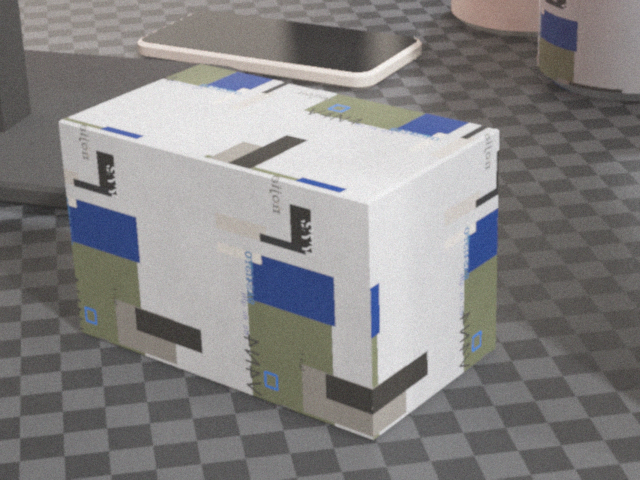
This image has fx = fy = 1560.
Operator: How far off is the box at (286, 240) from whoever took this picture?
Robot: 0.466 metres
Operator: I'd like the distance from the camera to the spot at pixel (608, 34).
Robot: 0.727 metres
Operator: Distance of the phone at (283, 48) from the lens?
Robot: 0.810 metres
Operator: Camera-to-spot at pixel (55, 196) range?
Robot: 0.642 metres
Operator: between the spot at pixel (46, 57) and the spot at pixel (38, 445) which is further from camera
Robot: the spot at pixel (46, 57)
